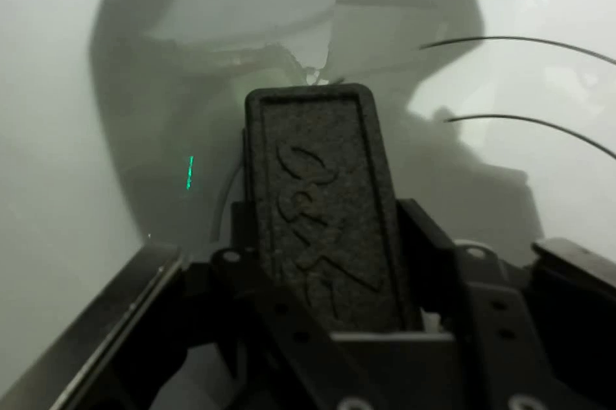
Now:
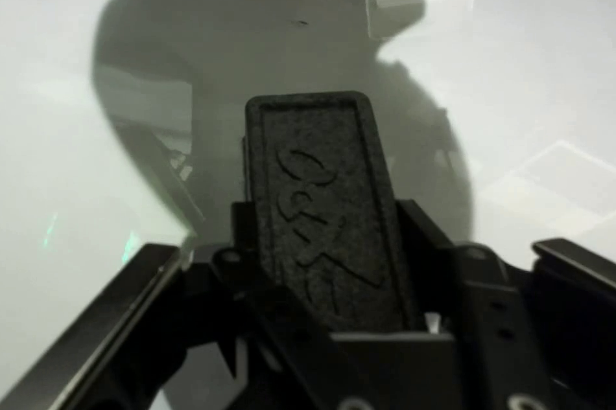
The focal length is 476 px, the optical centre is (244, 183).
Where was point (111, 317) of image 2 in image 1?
on the gripper
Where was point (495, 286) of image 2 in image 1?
on the gripper
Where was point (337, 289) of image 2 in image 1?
moved
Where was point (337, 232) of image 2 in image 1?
moved
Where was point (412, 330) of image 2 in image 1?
on the gripper
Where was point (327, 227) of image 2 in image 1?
moved
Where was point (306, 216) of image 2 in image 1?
moved
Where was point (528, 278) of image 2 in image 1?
on the gripper
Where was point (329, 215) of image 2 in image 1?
moved
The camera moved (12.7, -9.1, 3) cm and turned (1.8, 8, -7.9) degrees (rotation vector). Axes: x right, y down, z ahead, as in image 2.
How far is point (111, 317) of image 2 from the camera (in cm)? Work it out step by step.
Match in image 1: it moves with the camera, so can't triangulate
Depth by eye: about 9.8 cm
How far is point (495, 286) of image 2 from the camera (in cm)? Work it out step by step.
Match in image 1: it moves with the camera, so can't triangulate
Depth by eye: about 10.4 cm
